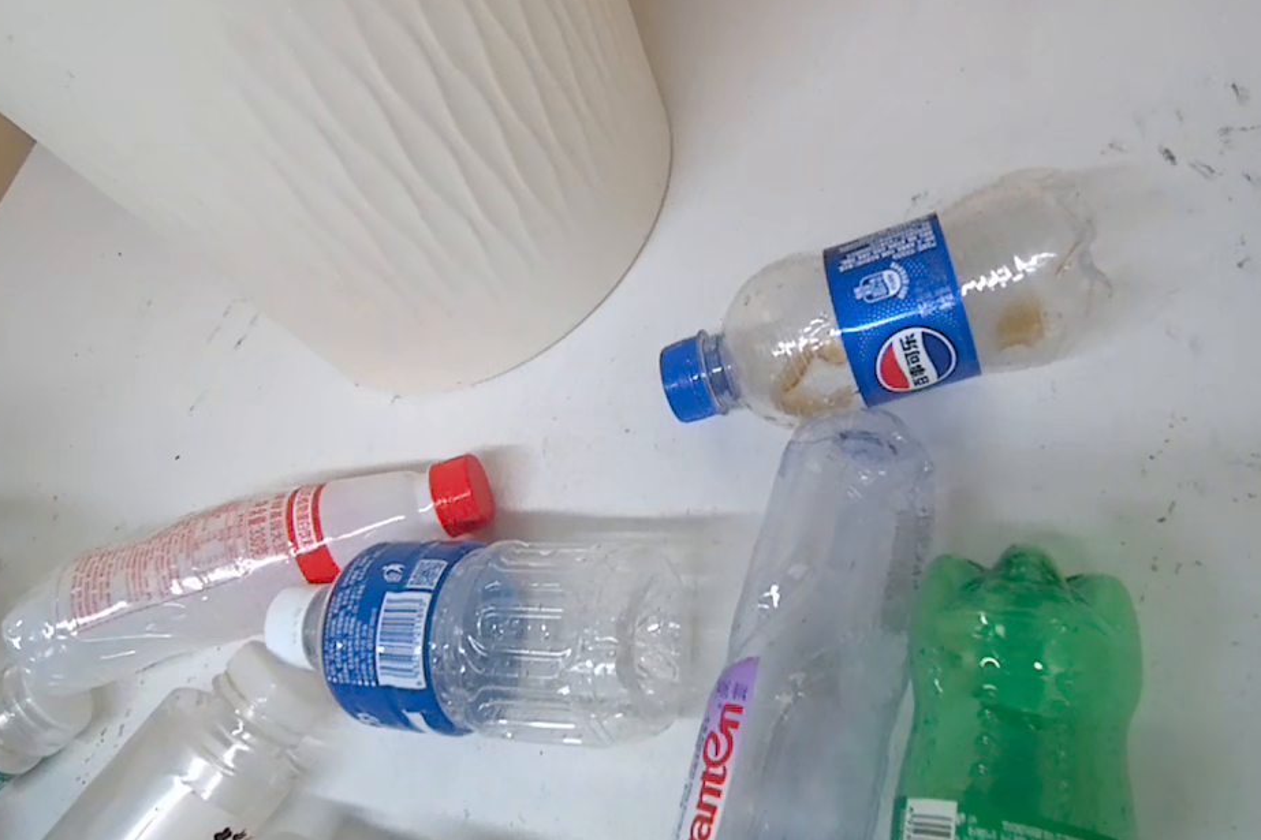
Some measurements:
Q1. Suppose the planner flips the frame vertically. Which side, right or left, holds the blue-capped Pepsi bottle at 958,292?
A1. right

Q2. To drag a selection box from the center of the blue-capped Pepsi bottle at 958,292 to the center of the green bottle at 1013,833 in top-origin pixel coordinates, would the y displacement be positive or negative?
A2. positive

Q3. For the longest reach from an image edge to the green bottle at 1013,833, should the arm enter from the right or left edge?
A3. left

